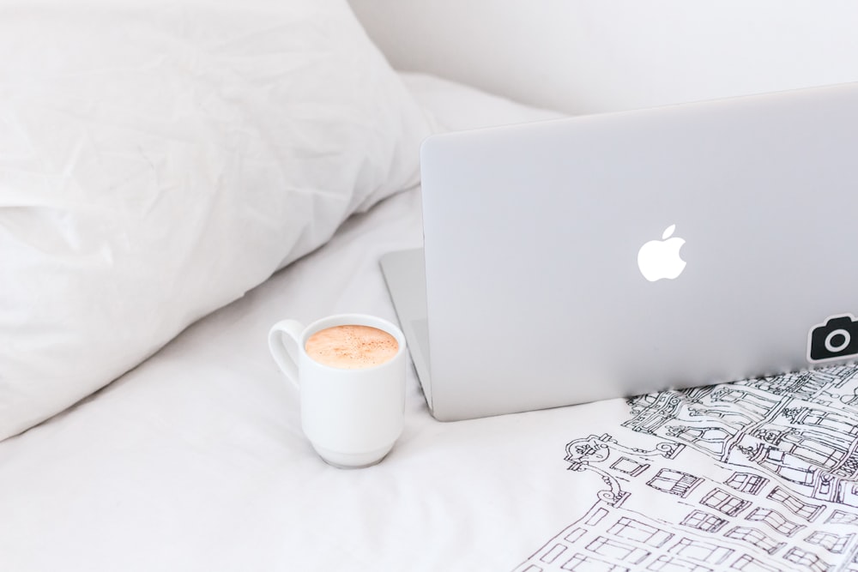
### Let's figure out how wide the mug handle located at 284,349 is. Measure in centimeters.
2.2

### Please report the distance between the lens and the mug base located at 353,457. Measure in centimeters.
98.2

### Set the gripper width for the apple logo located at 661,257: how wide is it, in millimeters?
45

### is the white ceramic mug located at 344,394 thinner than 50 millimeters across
No.

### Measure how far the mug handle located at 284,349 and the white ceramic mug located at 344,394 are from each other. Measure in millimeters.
106

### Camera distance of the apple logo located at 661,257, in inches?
40.0

